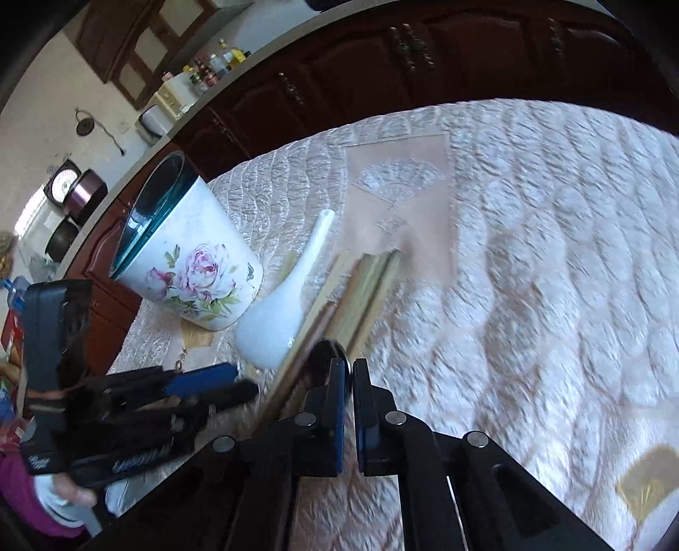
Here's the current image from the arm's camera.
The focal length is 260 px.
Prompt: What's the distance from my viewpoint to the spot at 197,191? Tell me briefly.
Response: Along the camera's viewing axis, the spot at 197,191 is 165 millimeters out.

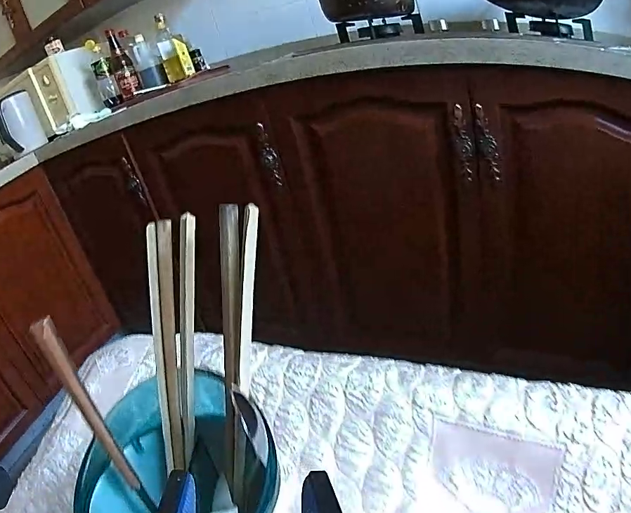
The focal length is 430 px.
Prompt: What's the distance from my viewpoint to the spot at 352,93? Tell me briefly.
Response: Along the camera's viewing axis, the spot at 352,93 is 785 millimeters out.

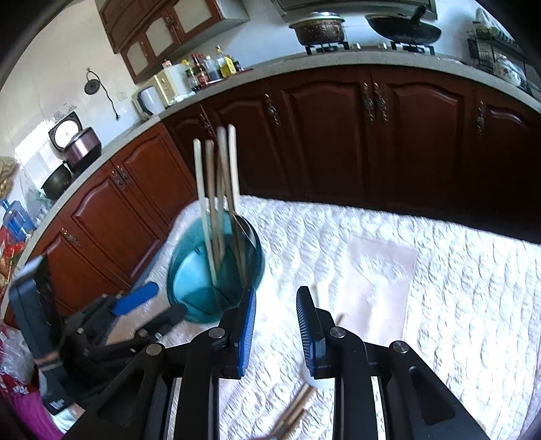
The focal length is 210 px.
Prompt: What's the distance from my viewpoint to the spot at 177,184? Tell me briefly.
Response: Along the camera's viewing axis, the spot at 177,184 is 1274 millimeters out.

